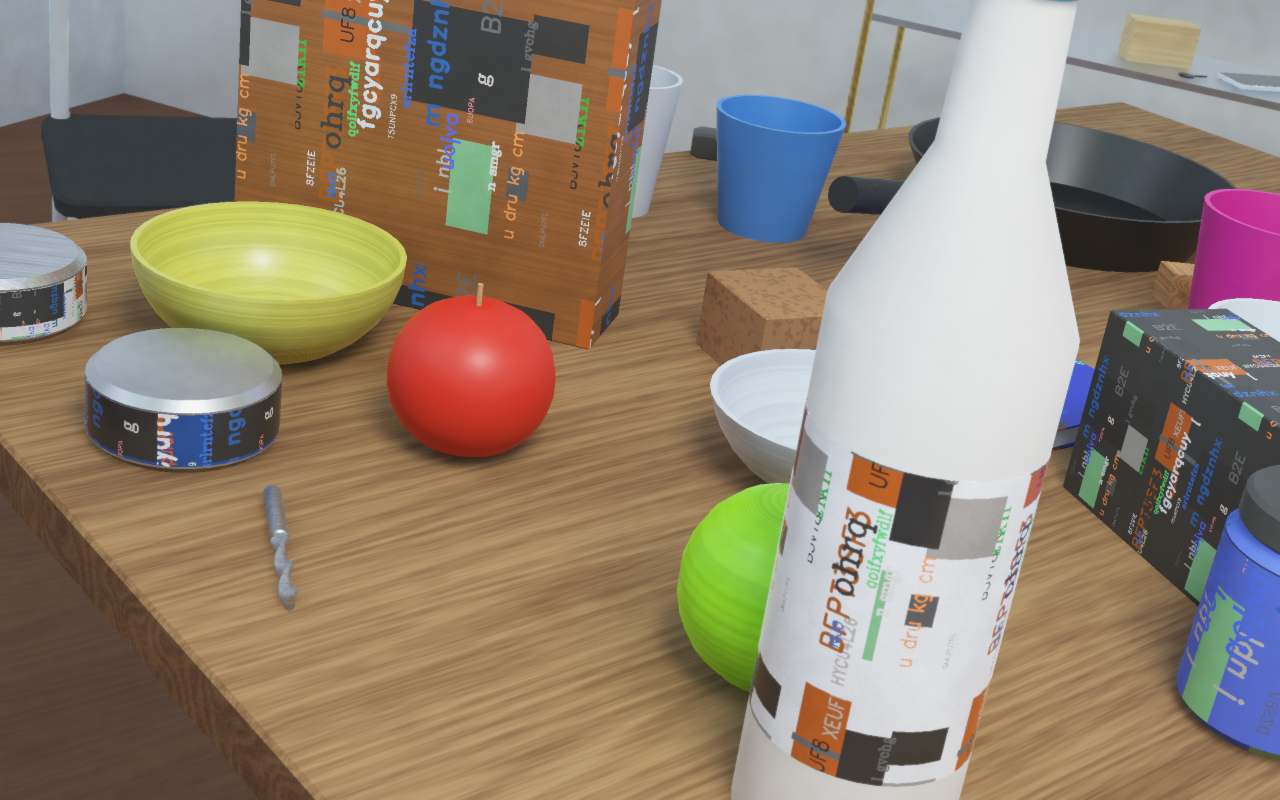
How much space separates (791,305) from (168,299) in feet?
1.040

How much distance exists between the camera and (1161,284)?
1107mm

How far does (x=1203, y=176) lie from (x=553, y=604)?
77.6 cm

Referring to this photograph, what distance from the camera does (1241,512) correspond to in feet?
2.095

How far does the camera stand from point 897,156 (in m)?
1.341

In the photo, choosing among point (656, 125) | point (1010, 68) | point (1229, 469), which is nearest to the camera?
point (1010, 68)

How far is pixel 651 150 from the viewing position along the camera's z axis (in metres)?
1.098

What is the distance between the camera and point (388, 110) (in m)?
0.891

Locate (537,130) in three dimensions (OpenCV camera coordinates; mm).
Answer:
(-53, -139, 872)

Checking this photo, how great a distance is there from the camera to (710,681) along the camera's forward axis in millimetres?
643

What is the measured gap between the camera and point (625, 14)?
0.836m

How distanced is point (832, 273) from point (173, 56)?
3.575m

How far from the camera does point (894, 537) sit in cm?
49.6

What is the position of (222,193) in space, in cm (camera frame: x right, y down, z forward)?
(-61.4, -30.4, 248.3)

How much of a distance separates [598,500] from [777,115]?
1.530ft

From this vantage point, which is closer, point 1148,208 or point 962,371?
point 962,371

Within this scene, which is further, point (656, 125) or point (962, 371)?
point (656, 125)
